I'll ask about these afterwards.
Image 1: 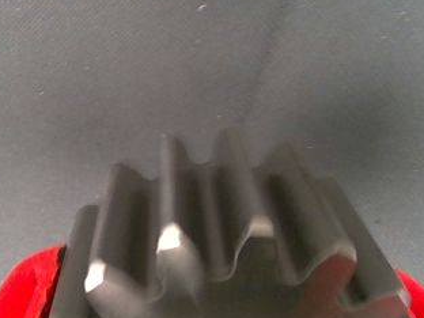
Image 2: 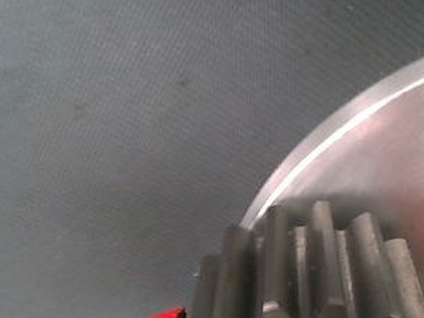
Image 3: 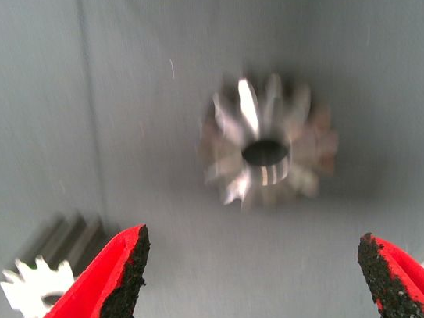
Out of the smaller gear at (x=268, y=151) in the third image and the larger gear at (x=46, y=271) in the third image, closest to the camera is the smaller gear.
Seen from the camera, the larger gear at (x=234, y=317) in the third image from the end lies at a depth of 0.067 m.
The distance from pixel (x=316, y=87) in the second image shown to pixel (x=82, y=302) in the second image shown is 0.070 m.
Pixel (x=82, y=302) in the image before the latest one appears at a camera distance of 0.122 m.
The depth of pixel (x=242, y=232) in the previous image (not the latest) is 0.095 m.
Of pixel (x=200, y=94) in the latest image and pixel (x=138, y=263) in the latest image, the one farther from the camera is pixel (x=200, y=94) in the latest image.
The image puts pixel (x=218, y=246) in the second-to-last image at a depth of 0.112 m.
